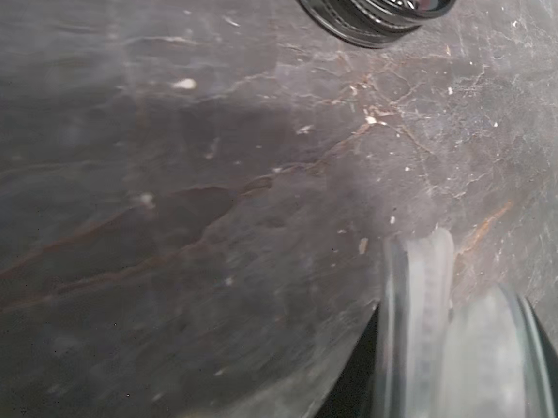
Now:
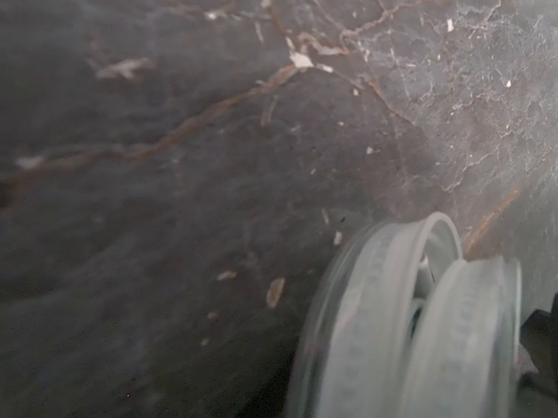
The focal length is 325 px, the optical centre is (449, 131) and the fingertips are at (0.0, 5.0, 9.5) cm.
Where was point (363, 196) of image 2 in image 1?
[405, 196]
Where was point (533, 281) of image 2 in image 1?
[533, 277]
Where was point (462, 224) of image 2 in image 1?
[469, 222]
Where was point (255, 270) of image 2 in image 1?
[353, 231]
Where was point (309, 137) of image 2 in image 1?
[376, 160]
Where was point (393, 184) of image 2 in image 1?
[422, 190]
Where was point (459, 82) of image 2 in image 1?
[459, 125]
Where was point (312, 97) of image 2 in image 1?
[377, 139]
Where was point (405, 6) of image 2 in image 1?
[422, 83]
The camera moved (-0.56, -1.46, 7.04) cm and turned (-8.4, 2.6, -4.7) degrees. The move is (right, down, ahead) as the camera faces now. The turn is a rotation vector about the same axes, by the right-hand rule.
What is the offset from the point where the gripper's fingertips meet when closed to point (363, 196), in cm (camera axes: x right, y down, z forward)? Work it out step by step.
In image 1: (405, 196)
Lens distortion: small
With the camera's turn undone = (405, 196) rotated by (8.4, -2.6, 4.7) degrees = (388, 144)
Shift in y = 144 - 196 = -52 px
Pixels from centre = 144 - 131 = 13 px
Depth = (focal length * move down - pixels from centre * move ahead) / shift = (325 * (-1.46) - 13 * 7.04) / (-52) = (-474.5 - 91.52) / (-52) = -566.02 / (-52) = 10.9 cm
Right of the camera = (x - centre x) * depth / focal length = (363 - 449) * 10.9 / 325 = -2.9 cm
Down from the camera = (y - centre y) * depth / focal length = (196 - 131) * 10.9 / 325 = 2.2 cm
From the fingertips = (right, down, depth) - fingertips = (-2.9, 2.2, 10.9) - (0.0, 5.0, 9.5) = (-2.9, -2.8, 1.4) cm
If I closed now, would that point be between the fingertips? no
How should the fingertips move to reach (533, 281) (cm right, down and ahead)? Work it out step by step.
In image 1: (533, 277)
Lens distortion: small
With the camera's turn undone = (533, 277) rotated by (8.4, -2.6, 4.7) degrees = (504, 227)
Shift in y = 227 - 281 = -54 px
Pixels from centre = 227 - 131 = 96 px
Depth = (focal length * move down - pixels from centre * move ahead) / shift = (325 * (-1.46) - 96 * 7.04) / (-54) = (-474.5 - 675.84) / (-54) = -1150.34 / (-54) = 21.3 cm
Right of the camera: about 5.5 cm
Down from the camera: about 9.2 cm
From the fingertips = (right, down, depth) - fingertips = (5.5, 9.2, 21.3) - (0.0, 5.0, 9.5) = (5.5, 4.2, 11.8) cm
If I closed now, would that point be between the fingertips? no
